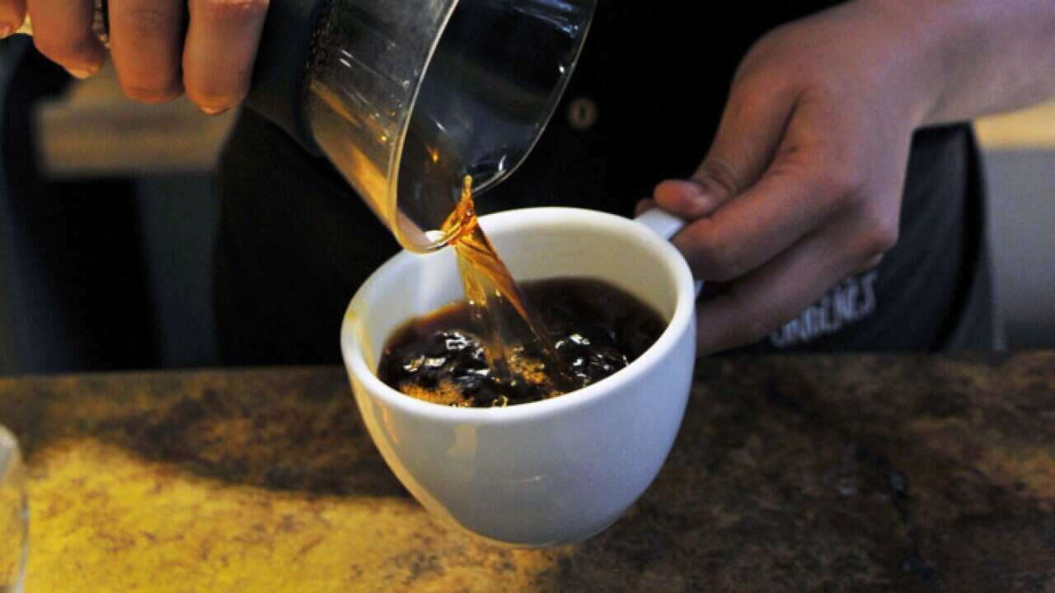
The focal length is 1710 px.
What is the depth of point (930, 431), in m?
0.545
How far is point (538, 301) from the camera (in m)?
0.514
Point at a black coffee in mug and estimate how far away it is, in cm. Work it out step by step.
Location: (523, 378)
Endpoints: (377, 375), (663, 319)
Apparent size = √((663 − 377)² + (375 − 319)²) = 291 px
Physical size ≈ 8.4 cm
Depth = focal length × physical size / apparent size = 1710 × 8.4 / 291 = 49.4 cm
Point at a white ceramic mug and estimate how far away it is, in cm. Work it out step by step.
Location: (537, 439)
Endpoints: (417, 496), (679, 224)
Apparent size = √((679 − 417)² + (496 − 224)²) = 378 px
Physical size ≈ 10.2 cm
Depth = focal length × physical size / apparent size = 1710 × 10.2 / 378 = 46.1 cm
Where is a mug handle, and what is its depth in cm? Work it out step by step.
Location: (665, 228)
Endpoints: (651, 209), (703, 287)
Apparent size = √((703 − 651)² + (287 − 209)²) = 94 px
Physical size ≈ 2.9 cm
Depth = focal length × physical size / apparent size = 1710 × 2.9 / 94 = 52.8 cm
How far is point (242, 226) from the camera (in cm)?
69.3
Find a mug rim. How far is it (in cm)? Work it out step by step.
Location: (553, 403)
Endpoints: (354, 375), (689, 277)
Apparent size = √((689 − 354)² + (375 − 277)²) = 349 px
Physical size ≈ 9.4 cm
Depth = focal length × physical size / apparent size = 1710 × 9.4 / 349 = 46.1 cm
